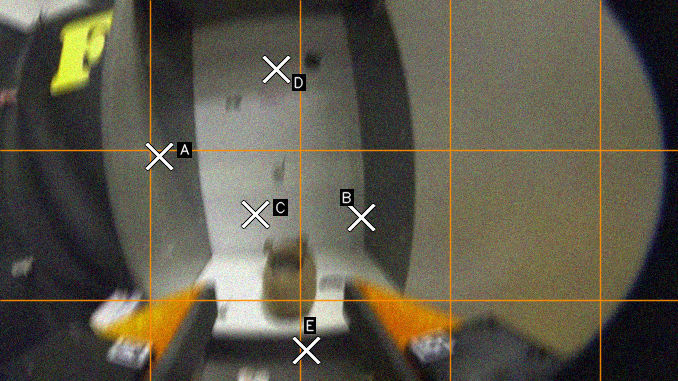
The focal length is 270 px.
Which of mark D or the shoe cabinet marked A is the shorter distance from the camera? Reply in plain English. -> It's the shoe cabinet marked A.
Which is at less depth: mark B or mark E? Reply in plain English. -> Should be mark E.
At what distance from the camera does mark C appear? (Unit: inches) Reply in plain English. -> 21.2 inches.
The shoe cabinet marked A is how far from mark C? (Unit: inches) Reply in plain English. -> 10.5 inches or so.
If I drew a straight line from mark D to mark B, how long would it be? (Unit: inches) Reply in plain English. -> About 15.8 inches.
